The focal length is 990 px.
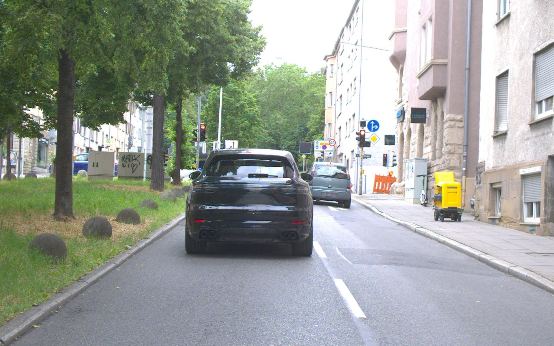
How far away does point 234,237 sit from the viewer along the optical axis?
1440 cm

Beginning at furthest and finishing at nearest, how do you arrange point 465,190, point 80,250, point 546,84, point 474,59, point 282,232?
point 474,59 > point 465,190 > point 546,84 > point 282,232 > point 80,250

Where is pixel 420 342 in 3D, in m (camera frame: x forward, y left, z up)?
(8.62, -1.26, -1.50)

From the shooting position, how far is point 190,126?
136ft

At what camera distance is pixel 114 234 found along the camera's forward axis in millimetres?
16095

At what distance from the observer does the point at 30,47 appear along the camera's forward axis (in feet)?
58.3

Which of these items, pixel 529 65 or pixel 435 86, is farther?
pixel 435 86

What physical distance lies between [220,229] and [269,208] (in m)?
0.78

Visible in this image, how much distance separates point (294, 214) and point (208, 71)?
25357 millimetres

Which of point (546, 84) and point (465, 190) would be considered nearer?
point (546, 84)

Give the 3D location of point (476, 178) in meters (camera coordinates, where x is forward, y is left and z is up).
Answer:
(34.53, -7.03, -0.31)

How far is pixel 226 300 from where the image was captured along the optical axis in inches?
414

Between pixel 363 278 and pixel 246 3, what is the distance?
23624 millimetres

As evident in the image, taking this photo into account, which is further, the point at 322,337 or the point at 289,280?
the point at 289,280

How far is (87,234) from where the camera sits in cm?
1652

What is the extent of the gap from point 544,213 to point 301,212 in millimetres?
10691

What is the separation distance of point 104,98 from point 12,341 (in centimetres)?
2693

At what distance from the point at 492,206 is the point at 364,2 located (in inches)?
1841

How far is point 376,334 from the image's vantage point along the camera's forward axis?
8.80m

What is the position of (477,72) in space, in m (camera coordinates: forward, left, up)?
(34.70, -7.09, 3.38)

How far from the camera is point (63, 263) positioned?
1209 cm

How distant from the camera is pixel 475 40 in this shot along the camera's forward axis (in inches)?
1372

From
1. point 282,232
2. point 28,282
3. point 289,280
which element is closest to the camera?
point 28,282
